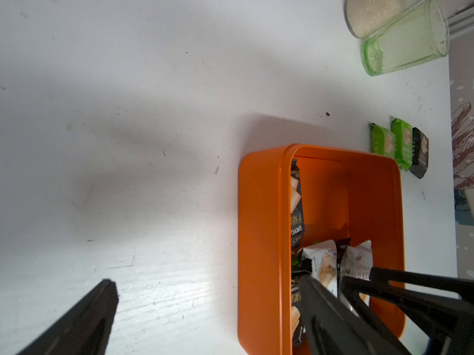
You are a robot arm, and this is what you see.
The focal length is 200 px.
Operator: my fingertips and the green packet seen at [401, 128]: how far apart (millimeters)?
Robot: ~425 millimetres
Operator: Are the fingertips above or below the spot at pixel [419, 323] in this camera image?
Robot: Above
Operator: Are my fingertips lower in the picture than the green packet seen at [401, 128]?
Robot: Yes
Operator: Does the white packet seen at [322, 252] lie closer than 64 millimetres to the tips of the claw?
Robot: No
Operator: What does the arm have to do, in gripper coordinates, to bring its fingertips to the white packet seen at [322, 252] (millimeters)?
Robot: Right by 112 millimetres; down by 66 millimetres; forward by 81 millimetres
